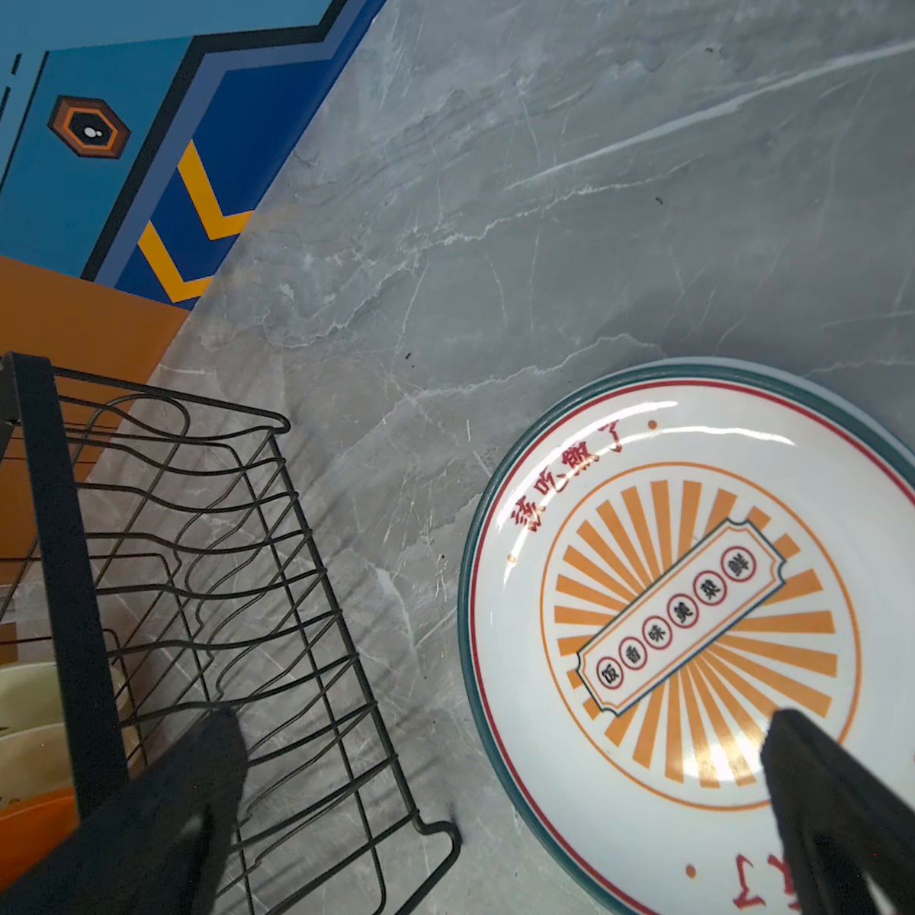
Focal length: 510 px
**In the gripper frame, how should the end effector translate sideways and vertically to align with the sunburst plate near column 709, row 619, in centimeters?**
Right 7.2 cm, then down 4.5 cm.

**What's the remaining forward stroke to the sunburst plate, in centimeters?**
7.3 cm.

